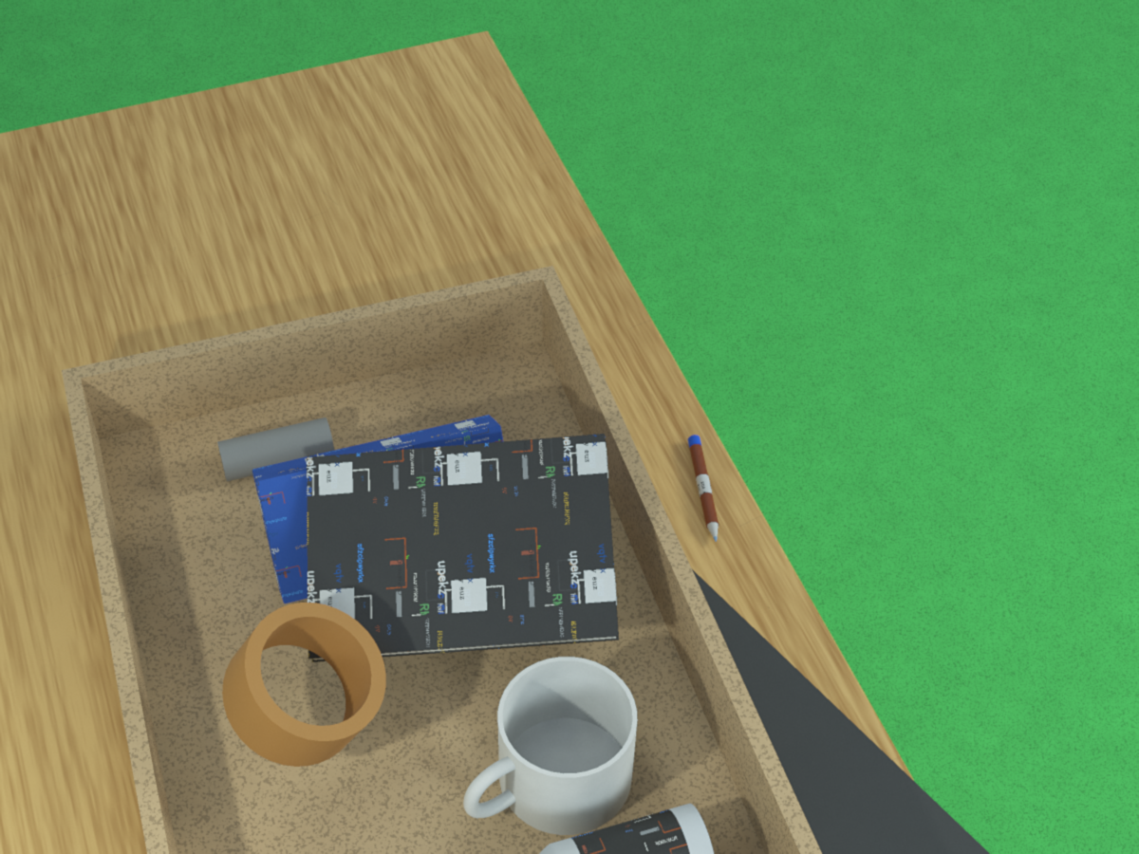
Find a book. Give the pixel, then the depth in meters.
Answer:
(466, 545), 1.185 meters

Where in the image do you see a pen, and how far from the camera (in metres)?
[703, 485], 1.333 metres

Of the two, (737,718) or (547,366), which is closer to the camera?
(737,718)

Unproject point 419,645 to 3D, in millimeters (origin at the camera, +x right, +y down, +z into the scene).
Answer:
(-104, 151, 1165)

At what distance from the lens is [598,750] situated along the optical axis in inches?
46.42

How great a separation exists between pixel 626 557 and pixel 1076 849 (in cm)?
112.6

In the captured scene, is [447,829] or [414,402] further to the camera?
[414,402]

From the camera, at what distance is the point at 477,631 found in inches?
45.86

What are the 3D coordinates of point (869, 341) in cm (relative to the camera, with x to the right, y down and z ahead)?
(48.3, -13.8, 272.0)

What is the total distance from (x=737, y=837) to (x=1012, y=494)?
1491mm

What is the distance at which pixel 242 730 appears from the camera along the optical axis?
3.601 ft

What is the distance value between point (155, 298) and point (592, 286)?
381 mm

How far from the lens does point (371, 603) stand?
117.7 centimetres

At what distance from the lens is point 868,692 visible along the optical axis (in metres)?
2.289

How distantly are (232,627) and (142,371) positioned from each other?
0.732 feet

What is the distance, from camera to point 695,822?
108.8 cm

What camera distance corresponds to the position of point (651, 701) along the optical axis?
3.970 feet

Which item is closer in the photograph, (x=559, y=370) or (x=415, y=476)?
(x=415, y=476)

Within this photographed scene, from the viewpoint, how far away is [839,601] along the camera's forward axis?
238.6cm
